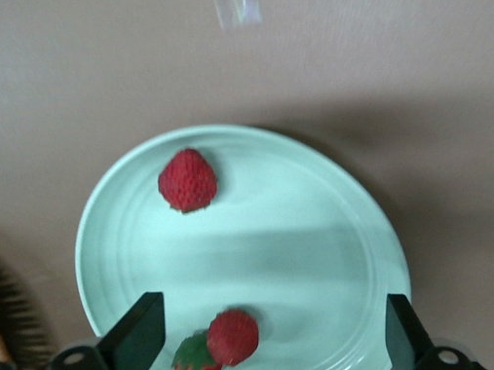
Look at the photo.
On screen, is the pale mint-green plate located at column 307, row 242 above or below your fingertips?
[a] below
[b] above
[b] above
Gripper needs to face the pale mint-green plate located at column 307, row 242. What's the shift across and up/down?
0.6 inches to the right, 0.3 inches up
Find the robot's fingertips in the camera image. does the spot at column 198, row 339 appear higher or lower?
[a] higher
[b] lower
[b] lower
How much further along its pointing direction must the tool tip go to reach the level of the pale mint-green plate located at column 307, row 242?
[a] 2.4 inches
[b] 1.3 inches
[a] 2.4 inches
